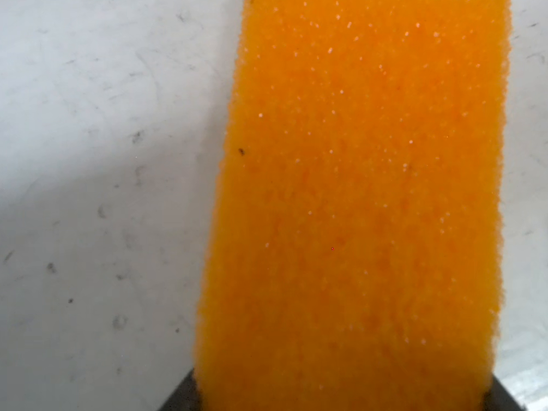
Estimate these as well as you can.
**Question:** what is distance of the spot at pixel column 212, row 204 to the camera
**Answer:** The distance between the lens and the spot at pixel column 212, row 204 is 11 cm.

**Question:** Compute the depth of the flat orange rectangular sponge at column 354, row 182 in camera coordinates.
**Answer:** From the look of it, the flat orange rectangular sponge at column 354, row 182 is 8 cm from the camera.

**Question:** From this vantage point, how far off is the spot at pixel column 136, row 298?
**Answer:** Relative to the camera, the spot at pixel column 136, row 298 sits at a depth of 11 cm.

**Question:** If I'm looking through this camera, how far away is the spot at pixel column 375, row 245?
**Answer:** The estimated depth of the spot at pixel column 375, row 245 from the camera is 8 cm.

